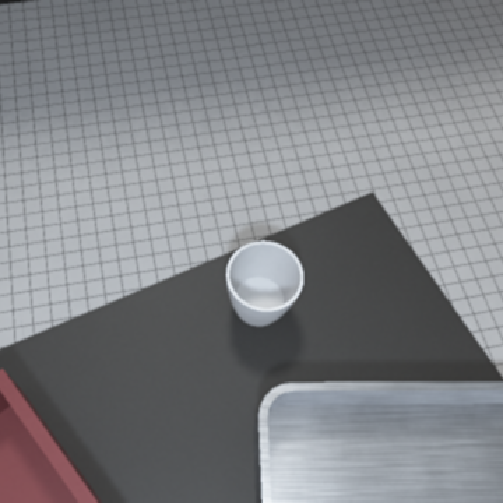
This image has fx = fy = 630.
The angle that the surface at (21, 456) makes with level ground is 0 degrees.
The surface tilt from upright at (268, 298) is 90 degrees.
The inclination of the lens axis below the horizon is 62 degrees.
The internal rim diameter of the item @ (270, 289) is 5.3 centimetres.
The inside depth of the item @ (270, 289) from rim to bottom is 4.6 centimetres.
